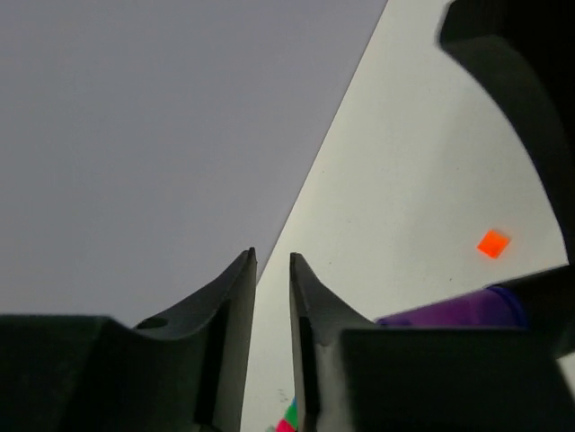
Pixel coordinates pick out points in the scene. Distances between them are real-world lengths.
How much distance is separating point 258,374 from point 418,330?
690mm

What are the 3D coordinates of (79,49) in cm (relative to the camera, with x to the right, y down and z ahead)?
(-25.8, -21.1, 43.5)

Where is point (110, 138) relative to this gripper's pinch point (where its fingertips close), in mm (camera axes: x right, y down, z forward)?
(-239, -129, 336)

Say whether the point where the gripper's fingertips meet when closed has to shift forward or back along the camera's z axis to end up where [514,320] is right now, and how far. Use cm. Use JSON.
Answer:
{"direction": "back", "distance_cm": 6.7}

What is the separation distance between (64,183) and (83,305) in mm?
189

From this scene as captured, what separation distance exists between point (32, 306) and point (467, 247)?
0.610 meters

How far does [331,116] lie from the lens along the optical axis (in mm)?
732

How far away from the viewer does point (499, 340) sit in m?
0.035

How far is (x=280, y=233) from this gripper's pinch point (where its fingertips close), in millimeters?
587

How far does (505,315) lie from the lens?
8.2 centimetres

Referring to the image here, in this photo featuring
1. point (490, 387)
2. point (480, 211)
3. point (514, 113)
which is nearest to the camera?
point (490, 387)

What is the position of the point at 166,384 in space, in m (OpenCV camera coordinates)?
(-0.016, 0.022, 0.047)

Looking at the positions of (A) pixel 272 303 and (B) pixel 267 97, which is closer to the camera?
(B) pixel 267 97

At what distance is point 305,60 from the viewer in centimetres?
65.2

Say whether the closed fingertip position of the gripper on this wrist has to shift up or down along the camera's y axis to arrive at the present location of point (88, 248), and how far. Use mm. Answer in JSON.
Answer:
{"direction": "down", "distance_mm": 27}

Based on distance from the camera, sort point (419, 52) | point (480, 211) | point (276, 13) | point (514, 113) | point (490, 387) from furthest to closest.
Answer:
point (419, 52)
point (276, 13)
point (480, 211)
point (514, 113)
point (490, 387)

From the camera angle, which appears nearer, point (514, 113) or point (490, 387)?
point (490, 387)

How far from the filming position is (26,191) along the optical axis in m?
0.442

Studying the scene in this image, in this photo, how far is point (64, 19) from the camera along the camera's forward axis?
0.418 m

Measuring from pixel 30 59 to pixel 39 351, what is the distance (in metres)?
0.508

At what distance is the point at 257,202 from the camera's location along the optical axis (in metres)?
0.677

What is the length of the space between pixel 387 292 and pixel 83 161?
1.569ft

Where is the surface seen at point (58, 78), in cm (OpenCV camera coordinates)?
(-28.1, -17.2, 43.0)

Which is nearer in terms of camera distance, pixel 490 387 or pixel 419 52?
pixel 490 387

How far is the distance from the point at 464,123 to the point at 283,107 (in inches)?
12.15

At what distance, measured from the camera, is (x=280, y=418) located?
599 millimetres

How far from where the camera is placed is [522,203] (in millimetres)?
456
